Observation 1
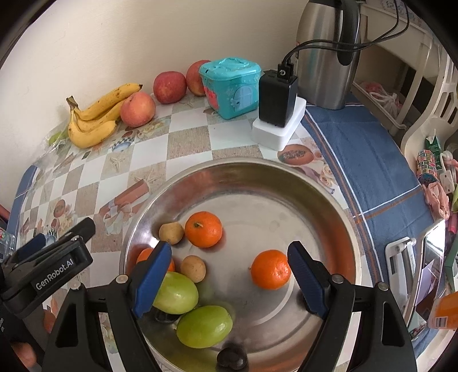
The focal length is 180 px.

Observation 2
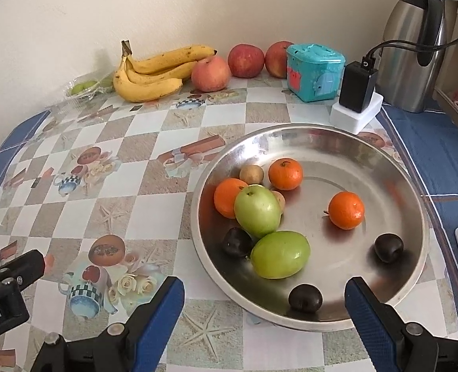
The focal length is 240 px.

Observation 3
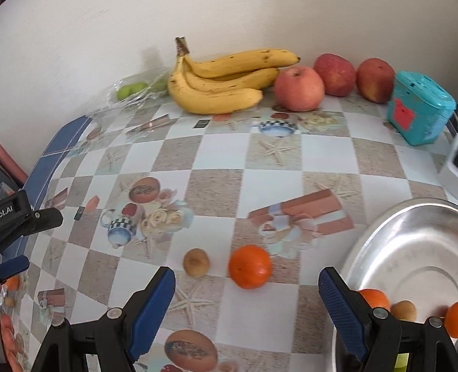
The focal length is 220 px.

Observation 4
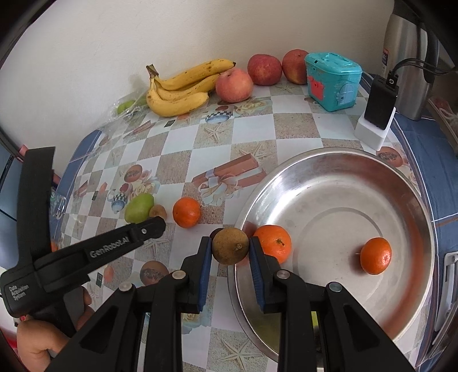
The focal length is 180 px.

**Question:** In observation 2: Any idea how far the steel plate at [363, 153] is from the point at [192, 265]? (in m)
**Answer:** 0.231 m

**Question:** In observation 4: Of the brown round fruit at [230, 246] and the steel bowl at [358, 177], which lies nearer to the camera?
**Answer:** the brown round fruit

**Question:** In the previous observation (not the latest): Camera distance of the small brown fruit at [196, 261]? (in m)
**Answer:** 0.178 m

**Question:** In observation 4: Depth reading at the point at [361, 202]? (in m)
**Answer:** 0.162 m

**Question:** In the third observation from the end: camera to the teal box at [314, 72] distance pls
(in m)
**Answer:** 0.333 m

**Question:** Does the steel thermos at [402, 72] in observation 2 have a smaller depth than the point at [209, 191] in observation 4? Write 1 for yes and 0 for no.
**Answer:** 0

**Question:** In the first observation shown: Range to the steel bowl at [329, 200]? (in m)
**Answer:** 0.153 m

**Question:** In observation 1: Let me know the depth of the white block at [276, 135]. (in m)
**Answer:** 0.210 m

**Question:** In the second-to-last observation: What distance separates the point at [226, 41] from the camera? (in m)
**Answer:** 0.352 m

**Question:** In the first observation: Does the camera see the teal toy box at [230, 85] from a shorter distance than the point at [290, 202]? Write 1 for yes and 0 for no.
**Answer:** 0

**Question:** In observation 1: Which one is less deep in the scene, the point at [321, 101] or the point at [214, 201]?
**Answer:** the point at [214, 201]

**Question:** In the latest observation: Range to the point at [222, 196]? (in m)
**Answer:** 0.223 m

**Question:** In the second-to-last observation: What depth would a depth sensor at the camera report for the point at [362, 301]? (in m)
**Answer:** 0.068 m

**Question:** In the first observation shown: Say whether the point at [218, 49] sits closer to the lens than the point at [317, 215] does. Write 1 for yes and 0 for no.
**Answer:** 0

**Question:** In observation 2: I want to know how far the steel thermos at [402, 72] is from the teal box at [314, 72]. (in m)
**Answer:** 0.187 m

